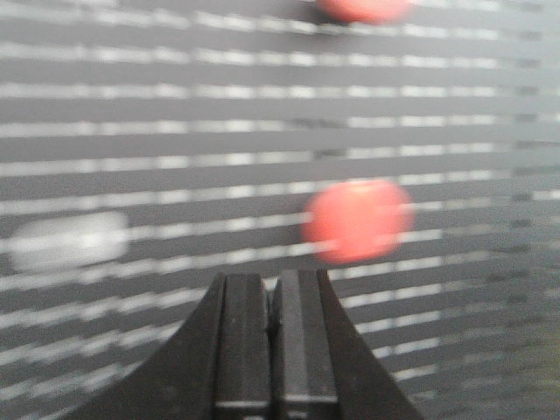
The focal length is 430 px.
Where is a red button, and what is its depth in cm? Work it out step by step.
Pixel: (360, 219)
Edge pixels: (350, 182), (363, 259)
Size in the image = √((363 − 350)² + (259 − 182)²) = 78 px
Actual size ≈ 3.7 cm
Distance from the camera = focal length × actual size ÷ size in the image = 430 × 3.7 ÷ 78 = 20.4 cm
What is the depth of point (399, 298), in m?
0.248
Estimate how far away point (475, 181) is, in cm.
25.6
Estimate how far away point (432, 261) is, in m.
0.253
